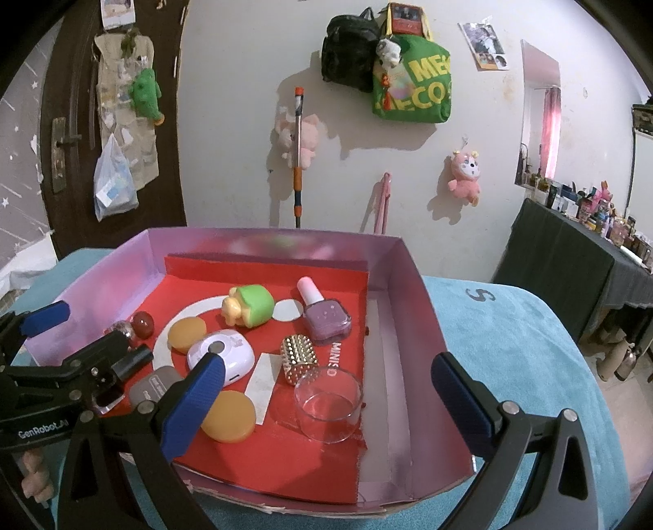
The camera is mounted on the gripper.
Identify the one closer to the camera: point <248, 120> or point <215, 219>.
point <248, 120>
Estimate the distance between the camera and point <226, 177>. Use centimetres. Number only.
110.6
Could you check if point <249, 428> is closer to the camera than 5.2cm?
no
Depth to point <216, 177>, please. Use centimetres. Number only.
110.6
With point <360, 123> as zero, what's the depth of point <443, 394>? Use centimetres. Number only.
-82.8
